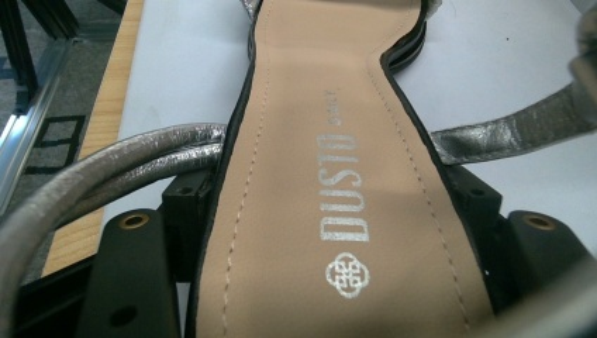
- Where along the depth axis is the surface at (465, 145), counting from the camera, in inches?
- I'd estimate 2.8 inches.
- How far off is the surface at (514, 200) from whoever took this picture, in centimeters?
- It's roughly 11.9 centimeters from the lens.
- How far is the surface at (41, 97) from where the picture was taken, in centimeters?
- Looks like 102.6 centimeters.
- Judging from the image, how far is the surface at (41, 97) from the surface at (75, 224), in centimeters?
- About 123.4 centimeters apart.
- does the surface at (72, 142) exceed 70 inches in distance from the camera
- no
